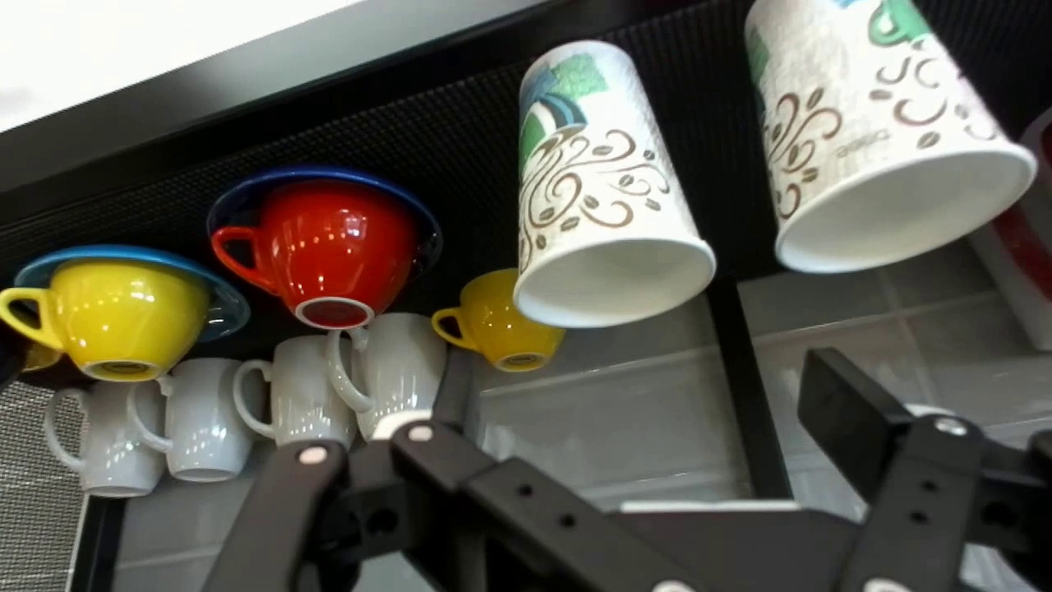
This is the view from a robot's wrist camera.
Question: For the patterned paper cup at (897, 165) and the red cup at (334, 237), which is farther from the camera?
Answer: red cup

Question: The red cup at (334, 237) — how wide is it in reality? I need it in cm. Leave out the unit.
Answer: 9

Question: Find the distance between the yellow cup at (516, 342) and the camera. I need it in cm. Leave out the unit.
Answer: 47

